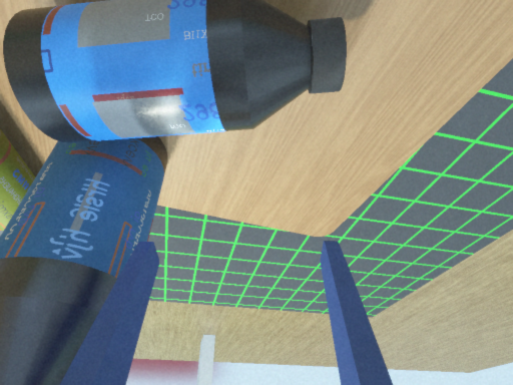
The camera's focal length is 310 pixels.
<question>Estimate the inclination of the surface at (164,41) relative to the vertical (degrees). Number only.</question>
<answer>44</answer>
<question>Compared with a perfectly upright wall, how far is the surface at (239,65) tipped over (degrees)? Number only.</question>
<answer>64</answer>
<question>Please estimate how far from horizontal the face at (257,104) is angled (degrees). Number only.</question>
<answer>33</answer>
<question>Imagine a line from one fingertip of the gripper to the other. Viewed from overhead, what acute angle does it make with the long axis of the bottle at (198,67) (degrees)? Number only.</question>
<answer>4</answer>
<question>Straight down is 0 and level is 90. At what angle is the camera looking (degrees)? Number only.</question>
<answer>50</answer>
